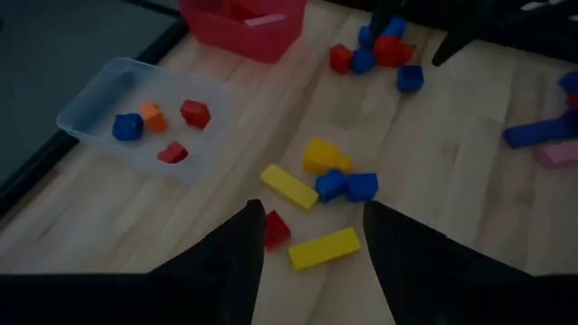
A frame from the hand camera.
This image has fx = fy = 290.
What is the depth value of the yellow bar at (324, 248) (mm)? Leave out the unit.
310
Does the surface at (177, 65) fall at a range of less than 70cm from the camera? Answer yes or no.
Yes
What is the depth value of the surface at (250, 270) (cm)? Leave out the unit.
8.1
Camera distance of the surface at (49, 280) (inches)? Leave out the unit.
1.3
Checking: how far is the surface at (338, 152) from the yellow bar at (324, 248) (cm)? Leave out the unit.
11.4
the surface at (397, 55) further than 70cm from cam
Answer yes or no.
No
